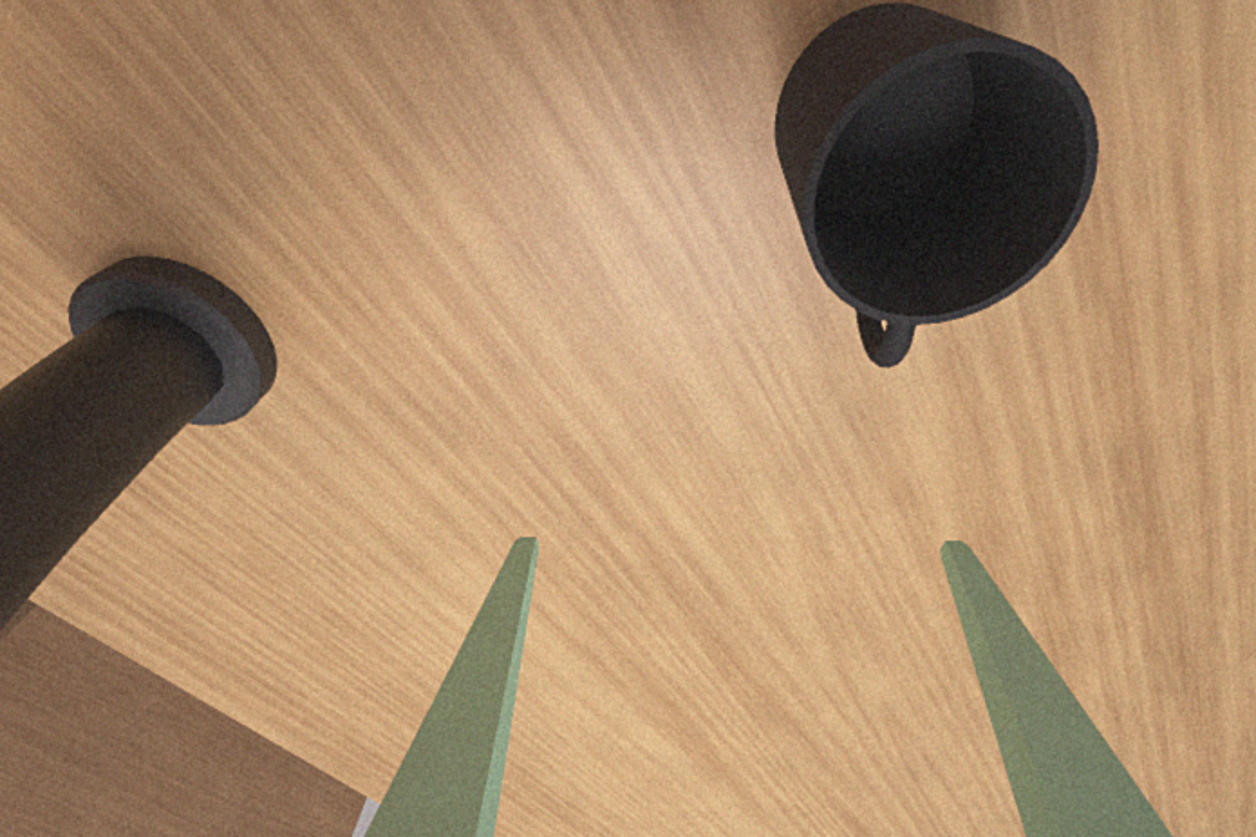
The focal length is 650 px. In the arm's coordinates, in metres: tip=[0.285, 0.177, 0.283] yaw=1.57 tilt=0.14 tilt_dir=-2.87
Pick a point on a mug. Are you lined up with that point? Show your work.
Mug: at (929, 165)
Going straight down, the gripper lands at: (721, 225)
Error right in the image: about 0.084 m
Error up in the image: about 0.029 m
Image right, in the arm's axes = (cos(yaw), sin(yaw)) = (cos(1.57), sin(1.57)) = (0.001, 1.000)
Image up, in the arm's axes = (-sin(yaw), cos(yaw)) = (-1.000, 0.001)
Move = error right * image right + error up * image up = 0.084 * (0.001, 1.000) + 0.029 * (-1.000, 0.001) = (-0.029, 0.084) m
Target = tip + move = (0.285, 0.177) + (-0.029, 0.084) = (0.256, 0.261) m
Distance to move = sqrt((-0.029)^2 + 0.084^2) = 0.089 m
Lined up (within 0.02 m)? 0.089 >= 0.02, so no
